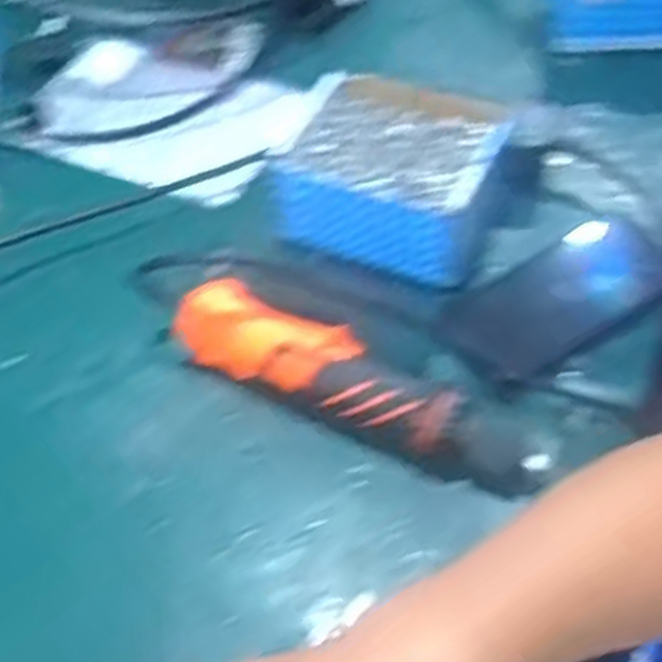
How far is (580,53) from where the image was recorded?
0.79 metres

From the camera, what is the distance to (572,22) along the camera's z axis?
2.622 feet

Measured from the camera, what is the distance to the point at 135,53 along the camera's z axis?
839 millimetres

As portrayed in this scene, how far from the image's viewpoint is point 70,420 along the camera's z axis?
609 mm

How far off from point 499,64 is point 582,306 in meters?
0.28

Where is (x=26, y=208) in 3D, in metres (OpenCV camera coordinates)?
(-0.229, -0.092, 0.717)

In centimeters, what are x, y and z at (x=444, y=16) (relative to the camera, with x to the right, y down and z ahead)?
(10.3, -28.4, 86.2)

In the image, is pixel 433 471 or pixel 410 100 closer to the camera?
pixel 433 471

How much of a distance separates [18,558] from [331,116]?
1.217ft

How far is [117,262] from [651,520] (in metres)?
0.42

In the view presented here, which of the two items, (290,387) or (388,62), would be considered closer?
(290,387)

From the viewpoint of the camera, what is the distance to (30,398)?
61.3cm

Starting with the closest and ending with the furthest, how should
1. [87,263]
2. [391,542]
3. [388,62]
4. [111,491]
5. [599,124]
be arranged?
[391,542]
[111,491]
[87,263]
[599,124]
[388,62]

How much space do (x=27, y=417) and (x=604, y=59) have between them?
0.54 metres

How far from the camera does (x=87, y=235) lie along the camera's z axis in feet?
2.25

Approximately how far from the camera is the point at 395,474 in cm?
56.2

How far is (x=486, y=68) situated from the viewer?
0.81m

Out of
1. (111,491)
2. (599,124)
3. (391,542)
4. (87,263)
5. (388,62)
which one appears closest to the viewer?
(391,542)

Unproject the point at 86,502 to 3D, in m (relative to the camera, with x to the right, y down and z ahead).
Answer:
(-0.157, 0.111, 0.597)

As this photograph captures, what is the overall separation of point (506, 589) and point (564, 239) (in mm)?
367

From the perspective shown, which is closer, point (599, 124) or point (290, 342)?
point (290, 342)

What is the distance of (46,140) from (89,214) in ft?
0.36

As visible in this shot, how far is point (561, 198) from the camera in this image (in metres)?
0.69
